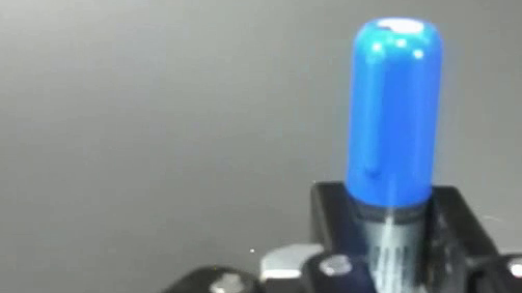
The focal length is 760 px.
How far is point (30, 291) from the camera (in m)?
0.348
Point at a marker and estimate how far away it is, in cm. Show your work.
Pixel: (394, 117)
Edges: (347, 168), (431, 173)
Span in the image = sqrt((431 - 347)**2 + (173 - 168)**2) = 84 px
Real span ~ 1.8 cm
Depth = focal length * real span / span in the image = 760 * 1.8 / 84 = 16.3 cm
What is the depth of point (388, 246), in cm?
16.4
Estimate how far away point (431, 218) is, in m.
0.162
